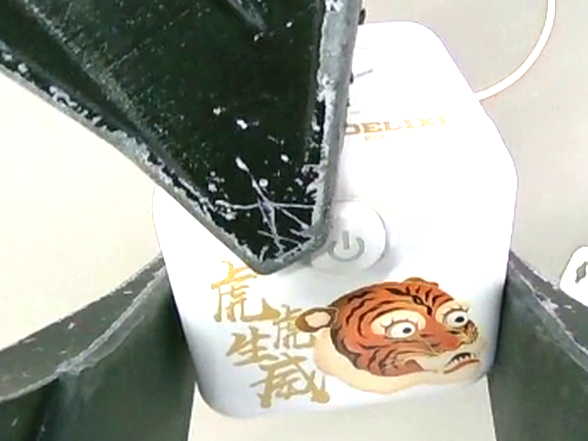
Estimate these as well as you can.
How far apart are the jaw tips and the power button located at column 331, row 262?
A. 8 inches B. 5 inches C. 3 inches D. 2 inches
D
